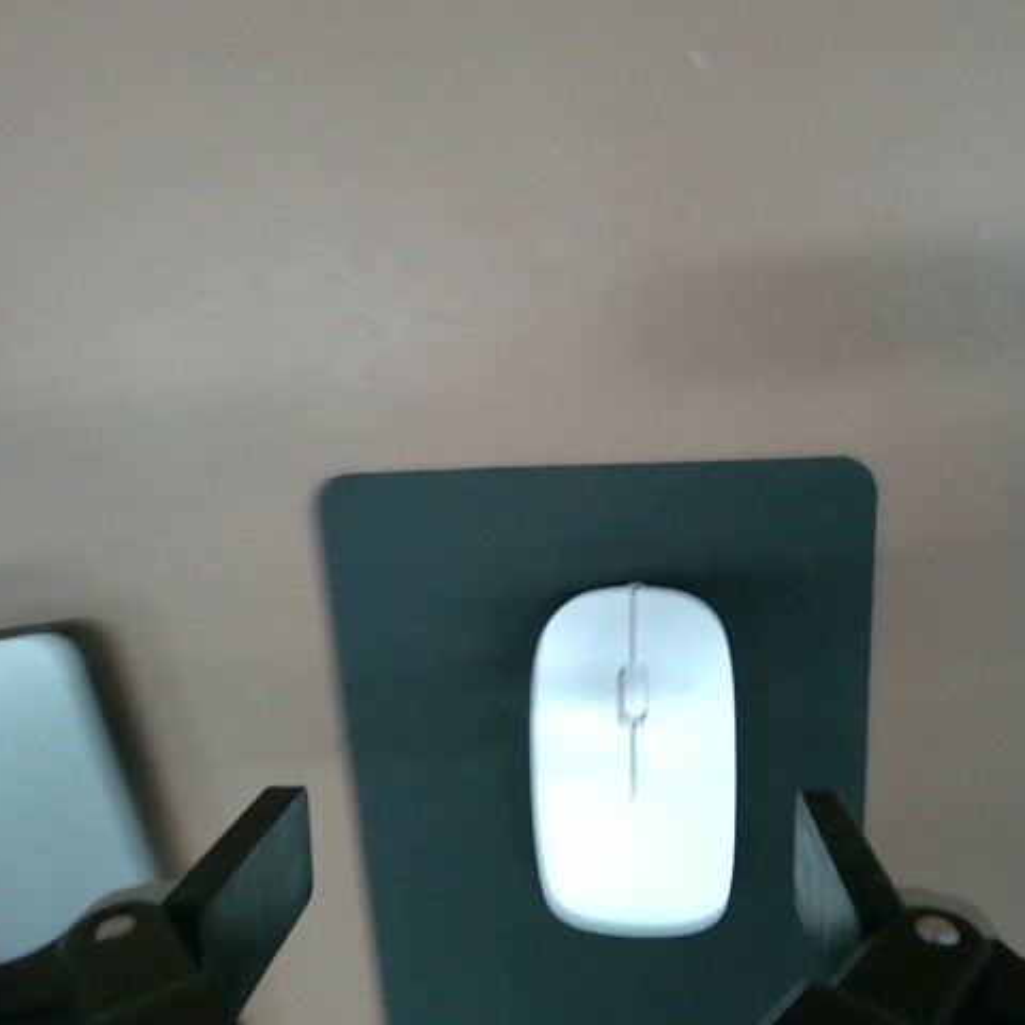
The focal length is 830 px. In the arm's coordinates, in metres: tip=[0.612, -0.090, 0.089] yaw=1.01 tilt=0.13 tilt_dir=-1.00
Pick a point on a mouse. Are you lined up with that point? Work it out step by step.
Mouse: at (633, 759)
Spot straight below the gripper: (580, 696)
Offset right in the image: about 0.014 m
Offset up in the image: about -0.019 m
Image right, in the arm's axes = (cos(yaw), sin(yaw)) = (cos(1.01), sin(1.01)) = (0.532, 0.847)
Image up, in the arm's axes = (-sin(yaw), cos(yaw)) = (-0.847, 0.532)
Move = offset right * image right + offset up * image up = 0.014 * (0.532, 0.847) + (-0.019) * (-0.847, 0.532) = (0.024, 0.002) m
New position = tip + move = (0.612, -0.090) + (0.024, 0.002) = (0.636, -0.088) m
Length of the move = sqrt(0.024^2 + 0.002^2) = 0.024 m
Lined up (within 0.02 m)? 0.024 >= 0.02, so no
